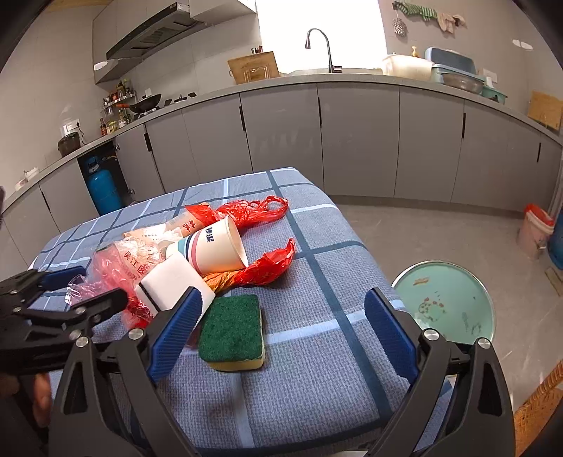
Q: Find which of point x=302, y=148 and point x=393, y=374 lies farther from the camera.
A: point x=302, y=148
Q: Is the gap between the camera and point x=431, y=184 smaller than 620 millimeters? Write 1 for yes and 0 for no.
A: 0
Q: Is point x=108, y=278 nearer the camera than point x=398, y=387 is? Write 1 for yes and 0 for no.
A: 0
